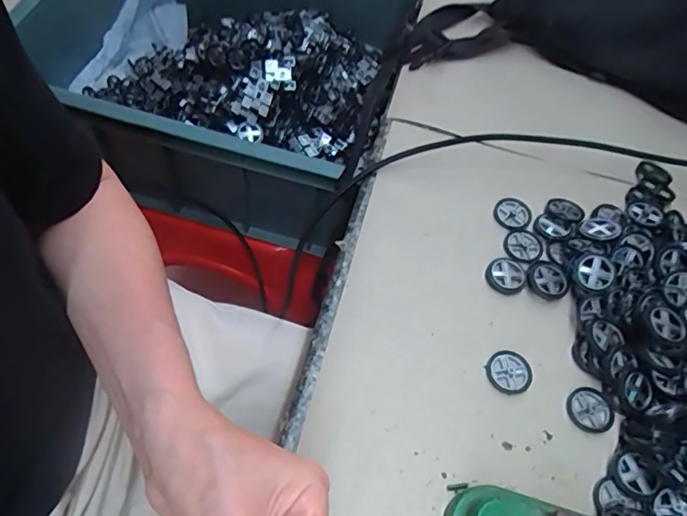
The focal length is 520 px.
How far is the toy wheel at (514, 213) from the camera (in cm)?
40.2
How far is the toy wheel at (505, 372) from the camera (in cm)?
33.6
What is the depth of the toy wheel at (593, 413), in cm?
32.7
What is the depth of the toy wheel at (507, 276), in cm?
37.2
